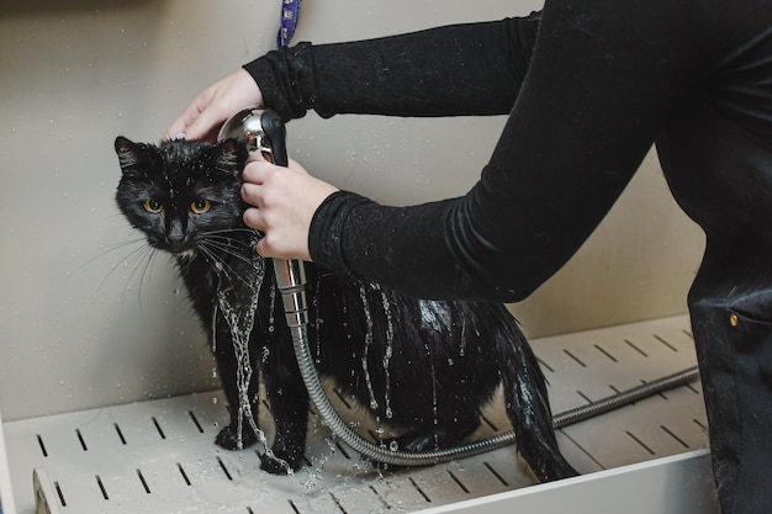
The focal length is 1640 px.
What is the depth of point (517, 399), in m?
1.361
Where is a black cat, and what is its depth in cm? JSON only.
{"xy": [344, 322], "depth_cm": 135.0}
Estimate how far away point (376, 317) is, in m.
1.351
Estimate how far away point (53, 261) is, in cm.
143.5
